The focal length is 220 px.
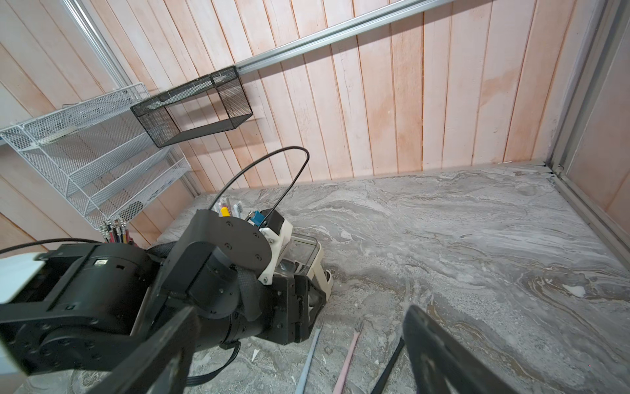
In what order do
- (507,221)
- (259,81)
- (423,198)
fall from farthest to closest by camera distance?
(259,81), (423,198), (507,221)

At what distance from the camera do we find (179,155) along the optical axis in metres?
0.902

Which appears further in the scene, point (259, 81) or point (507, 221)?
point (259, 81)

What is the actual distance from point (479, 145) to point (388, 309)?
467 millimetres

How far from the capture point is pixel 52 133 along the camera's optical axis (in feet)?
1.797

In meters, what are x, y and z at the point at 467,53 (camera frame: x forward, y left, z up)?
(0.478, -0.360, 0.286)

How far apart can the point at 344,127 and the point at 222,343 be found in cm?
58.1

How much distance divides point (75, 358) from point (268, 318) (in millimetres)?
152

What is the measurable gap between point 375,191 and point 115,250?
22.86 inches

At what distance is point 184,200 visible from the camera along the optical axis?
96.0 cm

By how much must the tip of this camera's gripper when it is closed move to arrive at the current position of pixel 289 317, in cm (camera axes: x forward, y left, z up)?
(14.9, 1.5, -7.6)

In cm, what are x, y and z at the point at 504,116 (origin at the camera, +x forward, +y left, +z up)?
(51.4, -47.6, 17.1)

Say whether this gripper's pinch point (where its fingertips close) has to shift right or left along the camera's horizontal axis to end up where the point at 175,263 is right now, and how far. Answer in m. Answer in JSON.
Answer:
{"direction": "left", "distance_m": 0.095}

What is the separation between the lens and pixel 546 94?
471 mm

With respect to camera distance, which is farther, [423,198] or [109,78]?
[109,78]

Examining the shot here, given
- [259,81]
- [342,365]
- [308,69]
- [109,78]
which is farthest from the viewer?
[109,78]

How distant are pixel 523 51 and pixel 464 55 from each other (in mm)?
102

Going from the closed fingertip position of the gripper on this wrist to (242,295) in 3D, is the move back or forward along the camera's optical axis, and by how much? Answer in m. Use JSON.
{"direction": "forward", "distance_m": 0.080}

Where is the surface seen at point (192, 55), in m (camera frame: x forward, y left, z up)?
(0.671, 0.334, 0.395)

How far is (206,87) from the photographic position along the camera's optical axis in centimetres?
57.2

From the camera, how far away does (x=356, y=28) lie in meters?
0.491

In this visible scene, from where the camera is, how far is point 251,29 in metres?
0.582

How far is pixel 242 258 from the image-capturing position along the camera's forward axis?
17.3 centimetres

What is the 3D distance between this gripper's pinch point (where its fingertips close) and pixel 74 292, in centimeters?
16.6

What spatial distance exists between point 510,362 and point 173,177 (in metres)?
0.985

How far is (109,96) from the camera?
651 mm

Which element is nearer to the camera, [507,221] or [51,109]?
[507,221]
